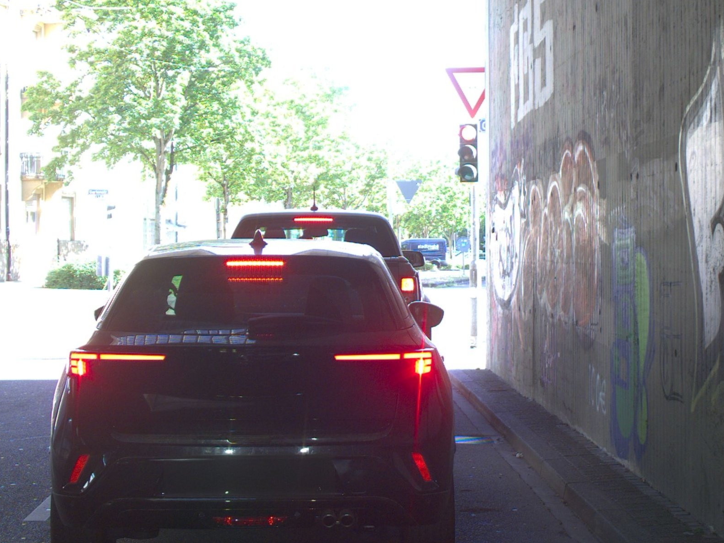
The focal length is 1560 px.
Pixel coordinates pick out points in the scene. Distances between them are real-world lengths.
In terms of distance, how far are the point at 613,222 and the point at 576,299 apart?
70.6 inches

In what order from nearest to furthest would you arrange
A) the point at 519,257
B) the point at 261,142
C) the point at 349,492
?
1. the point at 349,492
2. the point at 519,257
3. the point at 261,142

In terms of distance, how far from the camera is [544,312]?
14.1 m

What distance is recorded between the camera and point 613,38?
34.5 ft

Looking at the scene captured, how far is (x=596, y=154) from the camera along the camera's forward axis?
11387mm

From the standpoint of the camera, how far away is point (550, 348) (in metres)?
13.7

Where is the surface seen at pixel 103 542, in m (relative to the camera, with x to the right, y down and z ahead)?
(-1.08, 1.12, 6.51)

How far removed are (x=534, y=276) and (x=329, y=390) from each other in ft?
28.1

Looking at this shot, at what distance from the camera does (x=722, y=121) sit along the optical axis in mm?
7618

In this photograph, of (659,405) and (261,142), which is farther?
(261,142)

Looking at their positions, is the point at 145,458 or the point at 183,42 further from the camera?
the point at 183,42

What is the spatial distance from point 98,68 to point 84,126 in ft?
46.4

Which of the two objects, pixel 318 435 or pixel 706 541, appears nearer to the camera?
pixel 318 435

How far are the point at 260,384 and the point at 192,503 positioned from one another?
56cm

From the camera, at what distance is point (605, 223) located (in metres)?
10.9

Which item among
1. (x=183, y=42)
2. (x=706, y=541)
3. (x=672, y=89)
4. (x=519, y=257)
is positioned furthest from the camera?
(x=183, y=42)

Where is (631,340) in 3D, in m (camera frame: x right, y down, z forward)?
(1.72, 0.44, 9.97)

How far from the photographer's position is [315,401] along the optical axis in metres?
6.41

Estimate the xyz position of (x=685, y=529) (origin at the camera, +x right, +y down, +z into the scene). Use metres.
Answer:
(1.64, 1.30, 7.89)

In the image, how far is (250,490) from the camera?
634 centimetres

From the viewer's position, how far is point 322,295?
667 centimetres

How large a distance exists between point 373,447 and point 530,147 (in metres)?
8.98

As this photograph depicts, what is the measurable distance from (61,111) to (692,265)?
2373 inches
